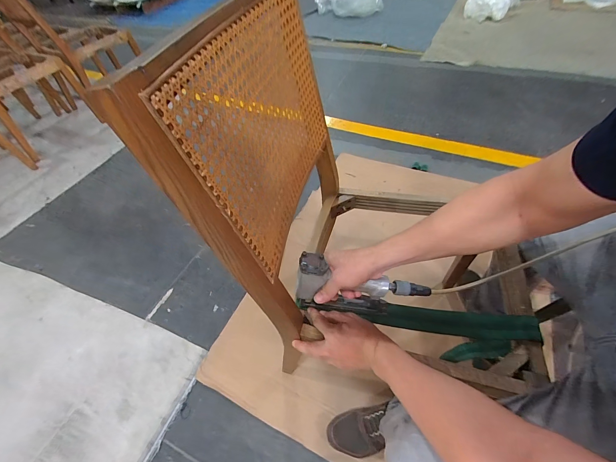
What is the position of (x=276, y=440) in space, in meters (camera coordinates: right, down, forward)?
(-0.089, 0.594, 0.778)

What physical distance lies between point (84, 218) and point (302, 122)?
145.1 centimetres

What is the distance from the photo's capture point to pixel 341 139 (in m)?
1.662

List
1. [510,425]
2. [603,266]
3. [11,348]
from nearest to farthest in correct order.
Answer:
[510,425] < [603,266] < [11,348]

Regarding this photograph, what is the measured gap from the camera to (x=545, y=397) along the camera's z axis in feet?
1.253

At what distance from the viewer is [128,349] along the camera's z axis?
37.67 inches

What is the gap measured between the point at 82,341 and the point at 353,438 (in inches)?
38.61

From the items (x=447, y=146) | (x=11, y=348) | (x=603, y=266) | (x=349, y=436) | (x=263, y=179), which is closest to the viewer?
(x=263, y=179)

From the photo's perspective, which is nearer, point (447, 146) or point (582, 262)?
point (582, 262)

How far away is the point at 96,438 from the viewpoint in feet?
2.652

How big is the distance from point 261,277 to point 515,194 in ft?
1.164

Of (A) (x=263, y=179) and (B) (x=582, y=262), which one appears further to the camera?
(B) (x=582, y=262)

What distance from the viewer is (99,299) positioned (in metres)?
1.087

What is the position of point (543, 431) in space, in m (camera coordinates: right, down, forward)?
(0.221, 0.188, 0.257)

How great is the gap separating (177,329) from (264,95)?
91.0 cm

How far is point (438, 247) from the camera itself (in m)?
0.421

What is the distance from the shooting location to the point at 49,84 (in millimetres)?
1964

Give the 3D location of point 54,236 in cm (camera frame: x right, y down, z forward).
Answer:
(-123.1, 2.7, 133.0)

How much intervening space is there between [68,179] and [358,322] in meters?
1.854

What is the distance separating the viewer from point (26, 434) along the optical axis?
2.699 ft

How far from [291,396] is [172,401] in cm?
37.4

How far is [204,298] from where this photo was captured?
105.4 cm

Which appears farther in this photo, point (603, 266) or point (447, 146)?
point (447, 146)
